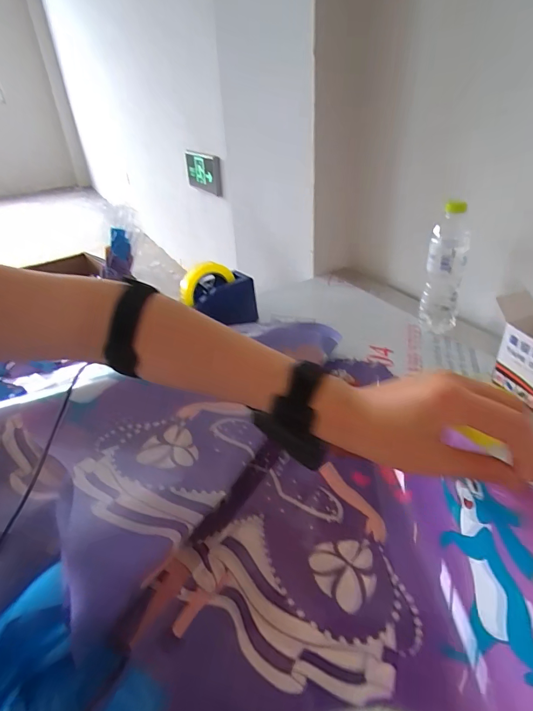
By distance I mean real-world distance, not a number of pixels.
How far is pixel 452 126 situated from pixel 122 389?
520mm

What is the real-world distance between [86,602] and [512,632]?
328 mm

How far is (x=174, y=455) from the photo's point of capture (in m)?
0.454

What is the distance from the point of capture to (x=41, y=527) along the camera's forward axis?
38.5 cm

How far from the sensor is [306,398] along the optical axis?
0.957ft

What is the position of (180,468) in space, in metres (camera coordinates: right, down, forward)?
(-0.094, 0.124, 0.438)

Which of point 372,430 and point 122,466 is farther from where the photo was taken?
point 122,466

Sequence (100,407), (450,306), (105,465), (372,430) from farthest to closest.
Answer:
(450,306) → (100,407) → (105,465) → (372,430)

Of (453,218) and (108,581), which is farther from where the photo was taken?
(453,218)

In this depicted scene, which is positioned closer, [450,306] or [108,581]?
[108,581]

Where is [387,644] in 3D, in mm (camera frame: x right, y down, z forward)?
(101, 242, 333)

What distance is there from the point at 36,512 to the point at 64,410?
4.91 inches

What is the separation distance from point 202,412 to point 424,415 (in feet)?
1.018

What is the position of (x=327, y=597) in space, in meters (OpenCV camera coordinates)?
(0.056, 0.224, 0.369)

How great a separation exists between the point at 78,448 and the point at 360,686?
1.155ft

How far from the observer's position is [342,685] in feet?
1.023

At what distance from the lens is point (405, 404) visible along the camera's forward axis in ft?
0.860

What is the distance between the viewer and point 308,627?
346 millimetres

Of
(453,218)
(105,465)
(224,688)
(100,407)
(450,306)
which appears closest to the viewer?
(224,688)

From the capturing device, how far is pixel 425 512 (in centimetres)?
42.4

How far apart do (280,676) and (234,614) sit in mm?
63

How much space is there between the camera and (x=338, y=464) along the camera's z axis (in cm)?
49.7

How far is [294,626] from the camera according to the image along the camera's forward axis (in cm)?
34.6
